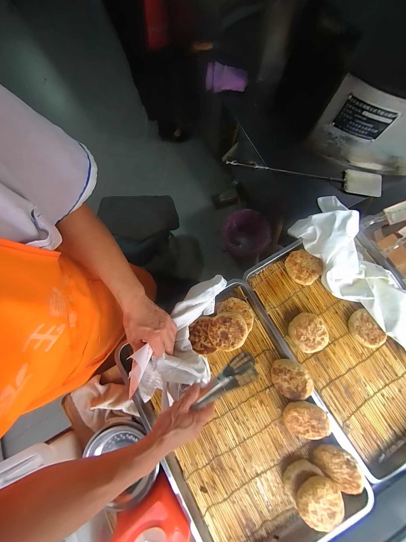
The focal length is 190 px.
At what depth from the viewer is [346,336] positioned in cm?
50.3

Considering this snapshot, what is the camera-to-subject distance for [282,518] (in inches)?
17.60

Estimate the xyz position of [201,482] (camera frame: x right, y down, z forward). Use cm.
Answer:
(-0.3, 51.0, 46.7)

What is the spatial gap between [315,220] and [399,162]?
0.28 m

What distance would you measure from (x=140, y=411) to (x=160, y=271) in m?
0.67

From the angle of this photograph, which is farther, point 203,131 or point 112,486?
point 203,131

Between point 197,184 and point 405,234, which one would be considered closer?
point 405,234

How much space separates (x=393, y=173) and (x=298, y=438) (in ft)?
2.47

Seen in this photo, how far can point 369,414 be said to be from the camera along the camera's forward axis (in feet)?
1.59

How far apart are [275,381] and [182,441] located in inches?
9.99

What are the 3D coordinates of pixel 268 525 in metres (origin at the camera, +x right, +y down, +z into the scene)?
(0.151, 0.584, 0.446)

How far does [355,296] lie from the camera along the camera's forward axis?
487 millimetres

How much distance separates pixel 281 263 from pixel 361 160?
347 millimetres

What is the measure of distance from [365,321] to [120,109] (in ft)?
6.48

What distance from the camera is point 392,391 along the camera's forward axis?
48.7 cm

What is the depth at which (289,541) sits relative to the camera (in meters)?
0.42

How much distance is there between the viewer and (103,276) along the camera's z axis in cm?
36.2

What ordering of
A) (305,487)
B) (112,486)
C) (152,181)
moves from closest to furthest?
1. (112,486)
2. (305,487)
3. (152,181)

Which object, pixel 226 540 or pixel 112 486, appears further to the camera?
pixel 226 540

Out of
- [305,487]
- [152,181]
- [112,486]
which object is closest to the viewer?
[112,486]

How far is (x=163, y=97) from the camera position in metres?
1.17

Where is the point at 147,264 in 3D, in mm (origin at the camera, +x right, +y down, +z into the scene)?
(-277, -34, 964)

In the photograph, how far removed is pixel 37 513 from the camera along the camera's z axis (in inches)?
10.04
